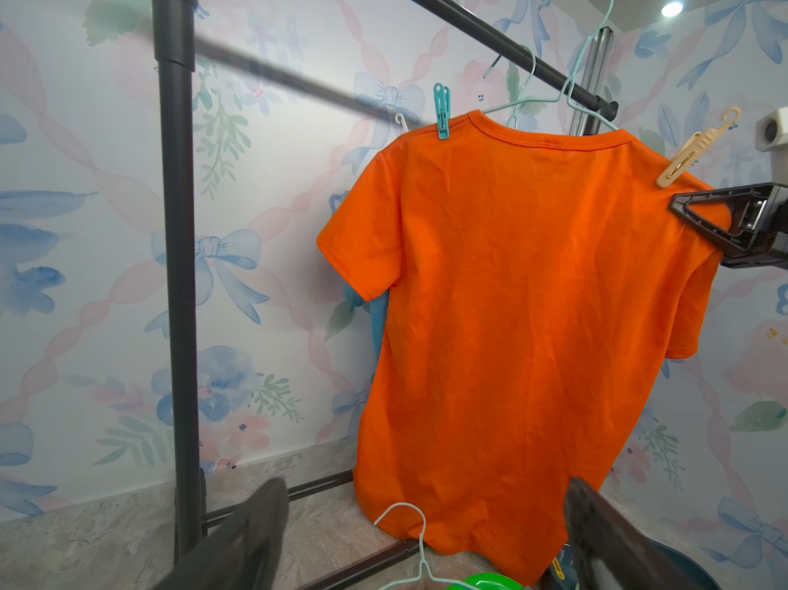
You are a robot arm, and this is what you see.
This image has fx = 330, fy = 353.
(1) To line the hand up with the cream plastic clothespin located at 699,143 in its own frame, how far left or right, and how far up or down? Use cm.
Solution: 26.0 cm to the right; 7.2 cm up.
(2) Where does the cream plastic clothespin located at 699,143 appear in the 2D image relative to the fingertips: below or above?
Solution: Above.
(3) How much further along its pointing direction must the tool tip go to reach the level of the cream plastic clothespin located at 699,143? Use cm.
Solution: 28.4 cm.
